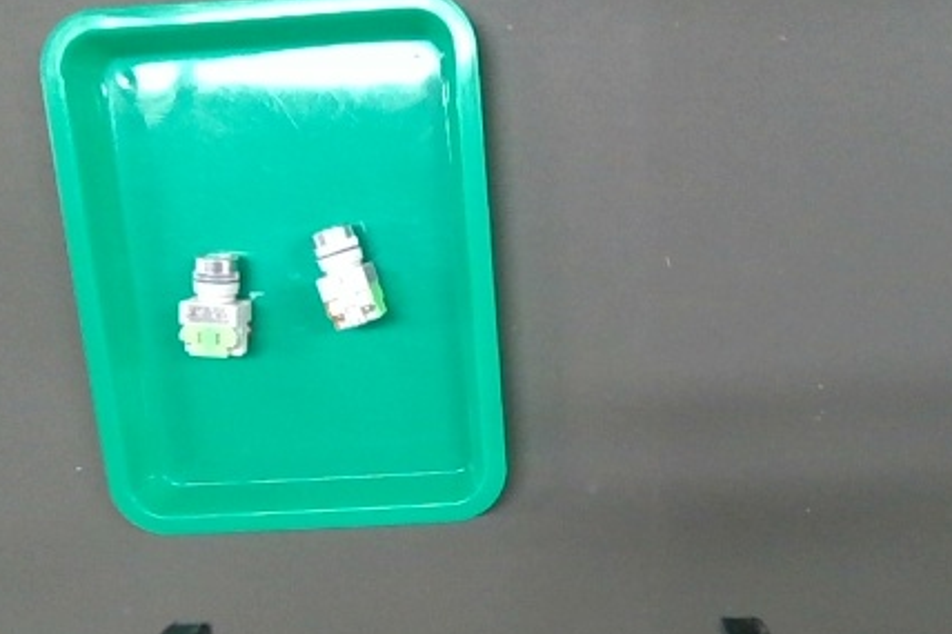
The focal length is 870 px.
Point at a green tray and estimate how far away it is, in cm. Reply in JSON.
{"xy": [214, 125], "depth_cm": 54.7}
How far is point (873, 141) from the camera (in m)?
0.540
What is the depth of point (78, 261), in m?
0.538
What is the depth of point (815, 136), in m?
0.540
